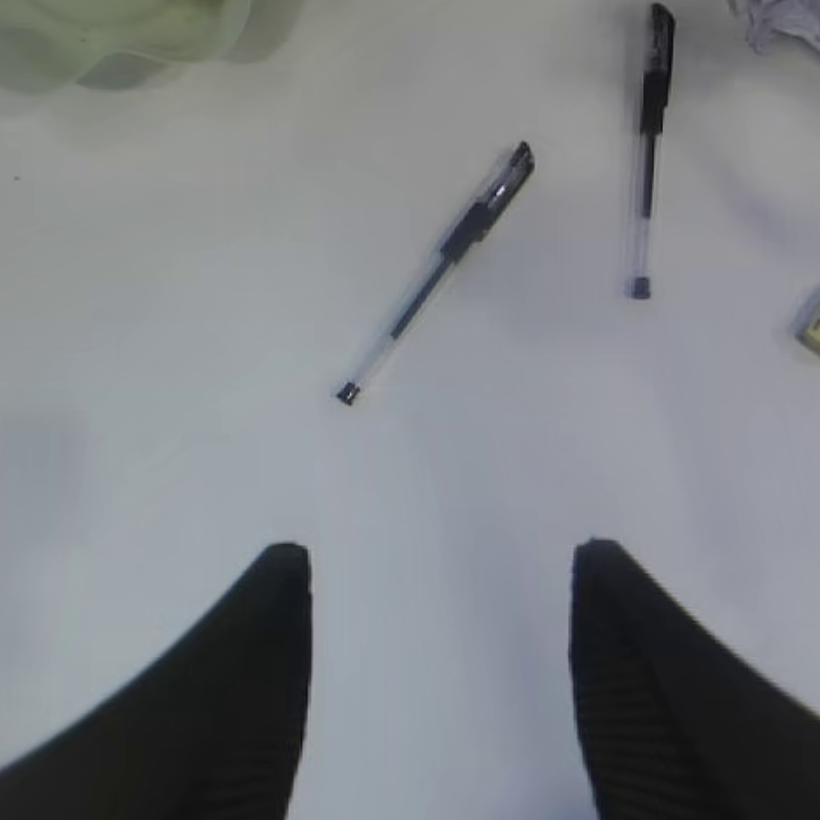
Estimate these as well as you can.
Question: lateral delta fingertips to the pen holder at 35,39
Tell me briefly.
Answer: Estimate: 18.7 cm to the left.

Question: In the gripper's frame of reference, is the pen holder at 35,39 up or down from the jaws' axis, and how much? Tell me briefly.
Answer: Approximately 7.4 cm up.

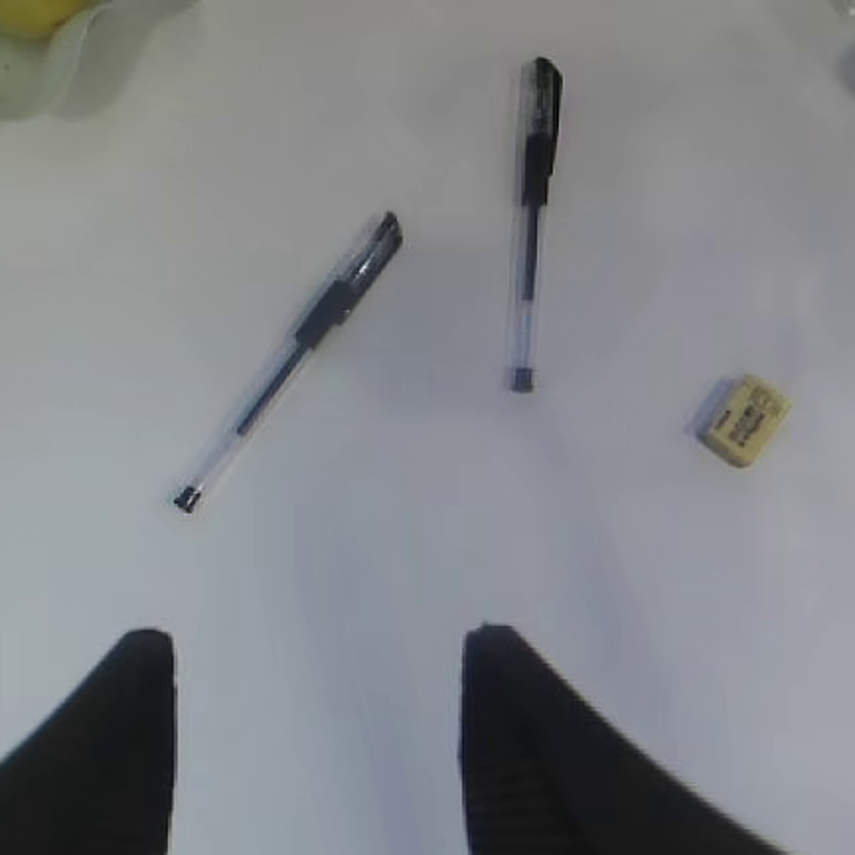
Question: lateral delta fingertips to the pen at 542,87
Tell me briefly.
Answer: Estimate: 9.9 cm to the right.

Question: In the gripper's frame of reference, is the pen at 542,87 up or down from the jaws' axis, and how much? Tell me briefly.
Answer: Approximately 6.4 cm up.

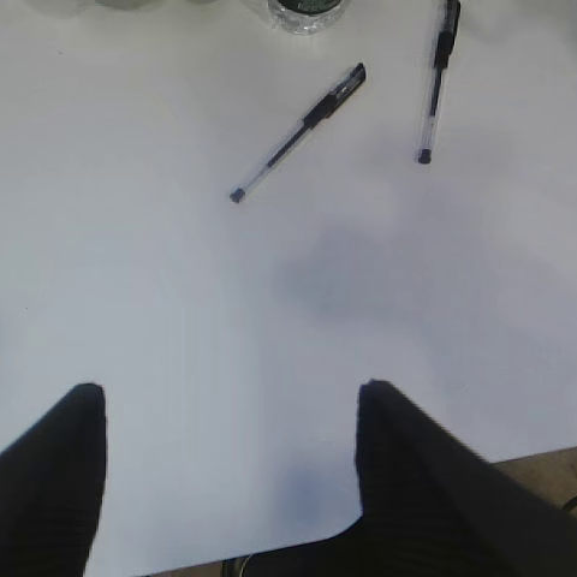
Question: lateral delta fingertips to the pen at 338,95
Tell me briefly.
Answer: Estimate: 8.5 cm to the right.

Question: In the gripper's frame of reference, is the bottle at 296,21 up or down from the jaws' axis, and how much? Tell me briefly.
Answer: Approximately 8.6 cm up.

